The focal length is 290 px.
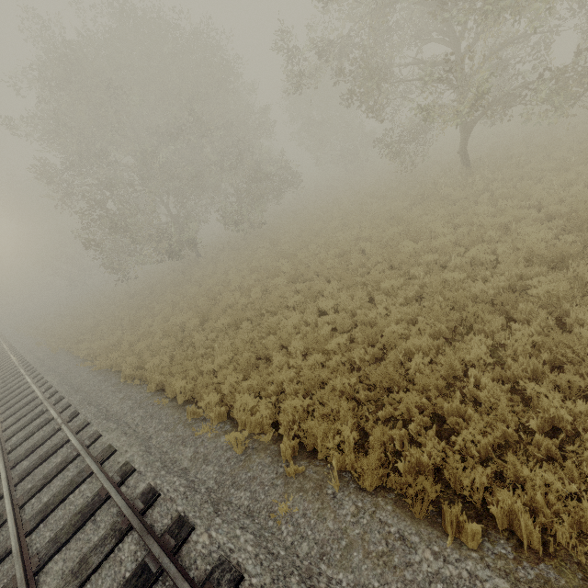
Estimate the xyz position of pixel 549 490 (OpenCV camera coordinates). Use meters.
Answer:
(3.26, 2.50, 3.75)

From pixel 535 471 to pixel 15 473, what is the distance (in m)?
11.9

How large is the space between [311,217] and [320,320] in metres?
14.4

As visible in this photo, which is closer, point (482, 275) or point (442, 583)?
point (442, 583)

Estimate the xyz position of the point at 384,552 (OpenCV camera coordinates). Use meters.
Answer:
(1.07, 3.05, 3.47)

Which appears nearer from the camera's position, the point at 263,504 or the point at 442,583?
the point at 442,583

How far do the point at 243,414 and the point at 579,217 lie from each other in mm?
9660

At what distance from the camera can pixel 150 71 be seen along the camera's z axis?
20.9 metres

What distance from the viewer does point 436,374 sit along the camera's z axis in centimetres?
532

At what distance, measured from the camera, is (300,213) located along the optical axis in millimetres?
24641

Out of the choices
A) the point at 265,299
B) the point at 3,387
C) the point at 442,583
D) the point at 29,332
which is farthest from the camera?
the point at 29,332

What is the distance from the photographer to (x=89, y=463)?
262 inches

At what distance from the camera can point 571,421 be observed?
387 centimetres

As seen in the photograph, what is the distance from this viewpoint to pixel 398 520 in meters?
3.71

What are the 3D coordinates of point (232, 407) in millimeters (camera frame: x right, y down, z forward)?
(-1507, 2798, 7250)

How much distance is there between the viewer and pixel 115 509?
5.52m

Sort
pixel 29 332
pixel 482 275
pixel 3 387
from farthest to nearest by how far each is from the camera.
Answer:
pixel 29 332 > pixel 3 387 > pixel 482 275

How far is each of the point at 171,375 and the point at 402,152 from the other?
1771 cm

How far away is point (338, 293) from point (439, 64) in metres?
12.7

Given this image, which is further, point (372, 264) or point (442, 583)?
point (372, 264)

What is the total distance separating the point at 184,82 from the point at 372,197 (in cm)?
1421

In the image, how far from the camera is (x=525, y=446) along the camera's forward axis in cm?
426
